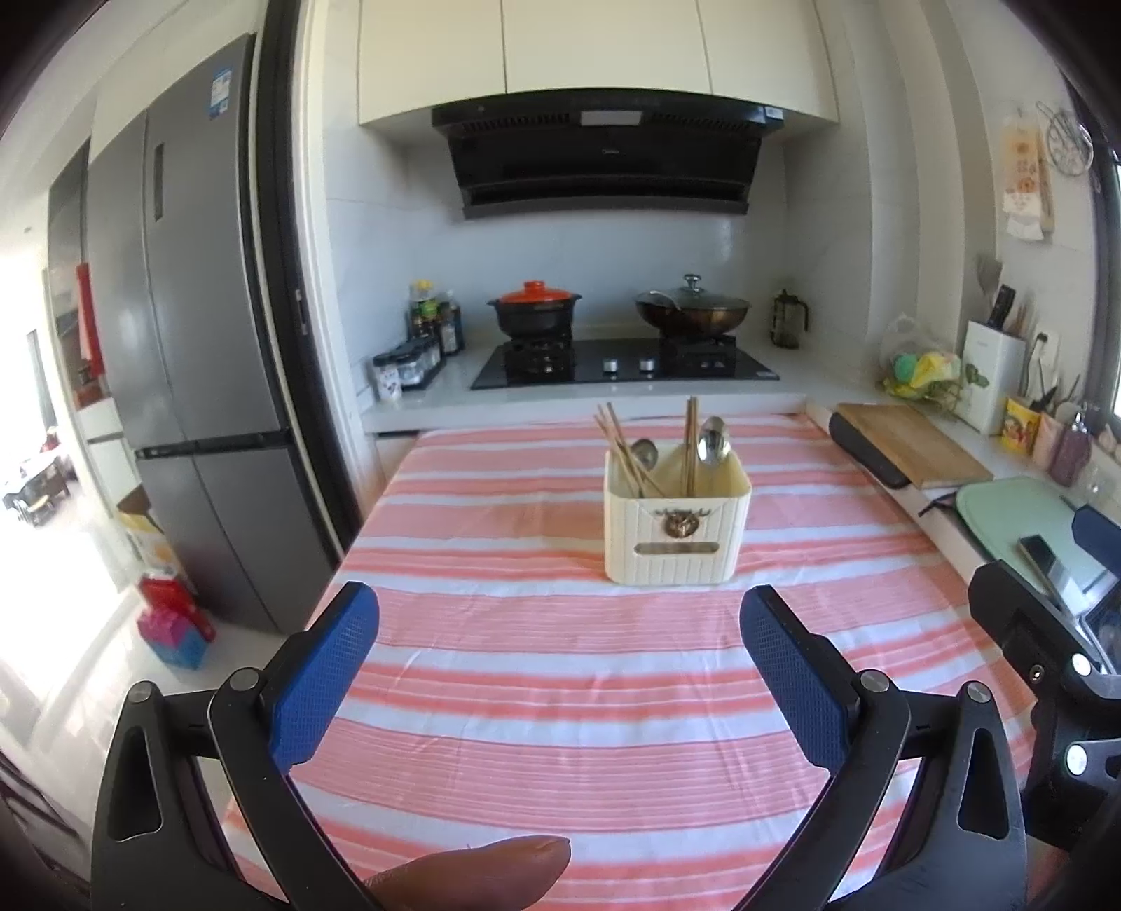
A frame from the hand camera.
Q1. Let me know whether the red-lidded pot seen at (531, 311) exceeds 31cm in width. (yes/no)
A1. no

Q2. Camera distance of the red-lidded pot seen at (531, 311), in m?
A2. About 1.034m from the camera.

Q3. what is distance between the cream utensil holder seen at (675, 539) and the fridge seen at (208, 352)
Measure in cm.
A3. Roughly 109.3cm in a straight line.

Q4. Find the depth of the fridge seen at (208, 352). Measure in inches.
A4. It's roughly 30.7in from the lens.

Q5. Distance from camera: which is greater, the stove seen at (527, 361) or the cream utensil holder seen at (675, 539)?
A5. The stove sits farther back.

